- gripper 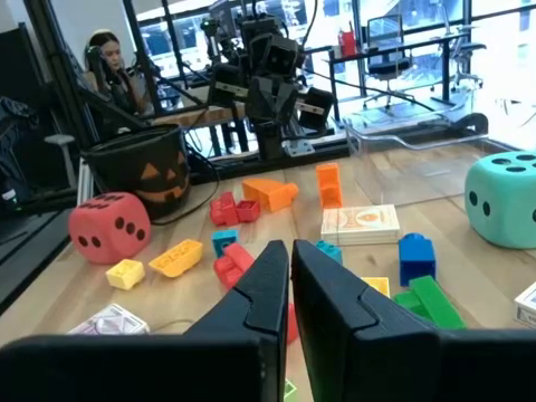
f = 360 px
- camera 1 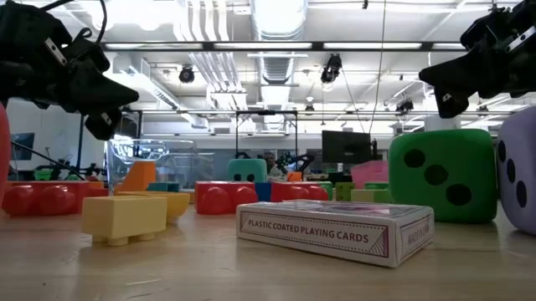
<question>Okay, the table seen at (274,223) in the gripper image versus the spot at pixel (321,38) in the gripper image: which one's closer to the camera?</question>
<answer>the table seen at (274,223) in the gripper image</answer>
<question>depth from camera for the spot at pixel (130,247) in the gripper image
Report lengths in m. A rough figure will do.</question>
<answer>0.51 meters</answer>
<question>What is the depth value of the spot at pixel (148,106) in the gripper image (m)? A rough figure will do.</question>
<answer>1.99 meters</answer>
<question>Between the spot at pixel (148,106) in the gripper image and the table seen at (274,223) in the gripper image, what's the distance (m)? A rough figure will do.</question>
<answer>1.70 meters</answer>
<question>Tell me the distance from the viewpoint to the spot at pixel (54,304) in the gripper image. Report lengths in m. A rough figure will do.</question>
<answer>0.44 meters</answer>
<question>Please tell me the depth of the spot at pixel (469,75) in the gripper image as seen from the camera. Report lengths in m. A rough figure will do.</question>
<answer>4.81 meters</answer>
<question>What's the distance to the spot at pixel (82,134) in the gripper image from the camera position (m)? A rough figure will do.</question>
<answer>0.70 meters</answer>
